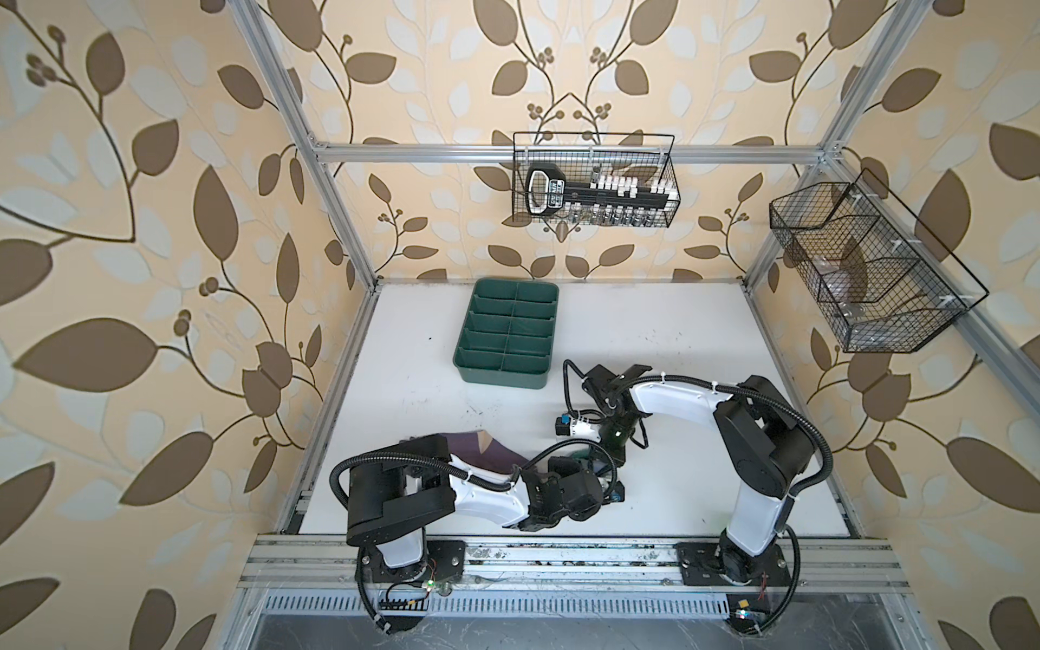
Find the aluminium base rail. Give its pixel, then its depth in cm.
(283, 578), 73.6 cm
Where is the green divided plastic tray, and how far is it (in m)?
(504, 341), 1.006 m
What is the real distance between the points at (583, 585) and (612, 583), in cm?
5.6
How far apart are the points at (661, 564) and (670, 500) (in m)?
0.129
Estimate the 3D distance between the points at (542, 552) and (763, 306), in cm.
95.5
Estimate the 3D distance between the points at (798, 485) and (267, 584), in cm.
89.8
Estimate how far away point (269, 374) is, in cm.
81.5
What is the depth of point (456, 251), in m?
1.173
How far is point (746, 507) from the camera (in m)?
0.579
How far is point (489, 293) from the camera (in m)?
1.112
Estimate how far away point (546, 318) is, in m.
1.046
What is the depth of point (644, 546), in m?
0.779
